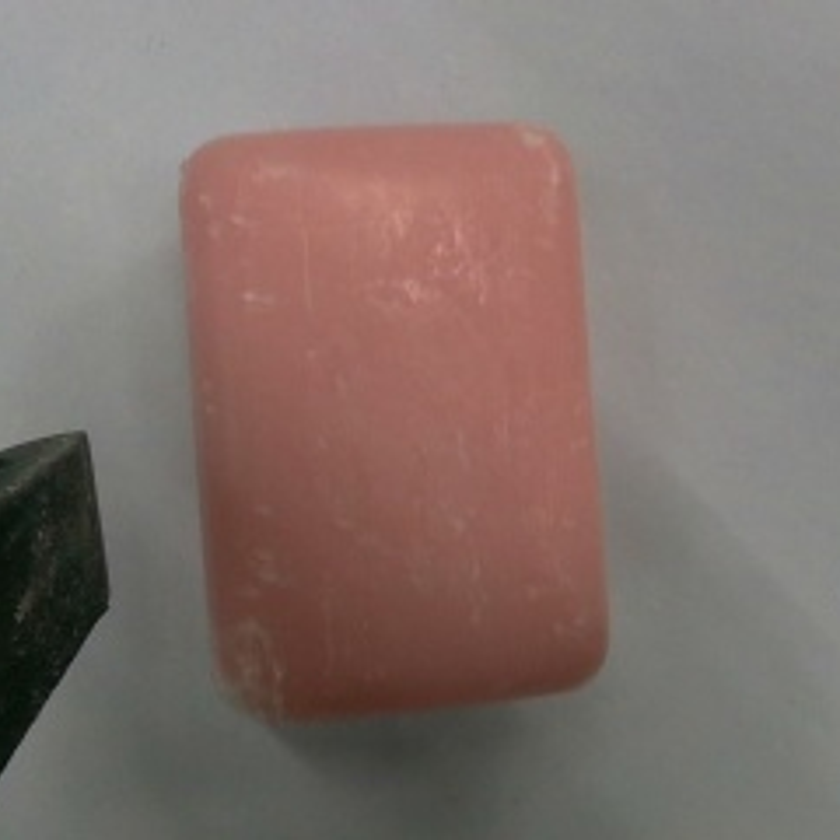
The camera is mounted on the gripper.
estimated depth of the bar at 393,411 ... 93 mm
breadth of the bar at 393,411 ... 49 mm
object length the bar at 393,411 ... 72 mm
